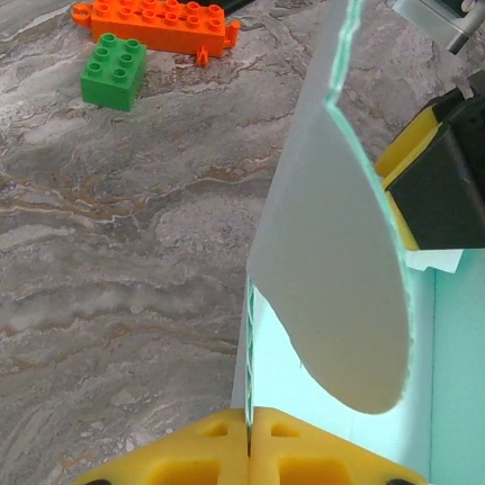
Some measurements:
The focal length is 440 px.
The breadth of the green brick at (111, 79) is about 3.6 cm.
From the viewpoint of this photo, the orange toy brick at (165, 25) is 31.9 cm away.
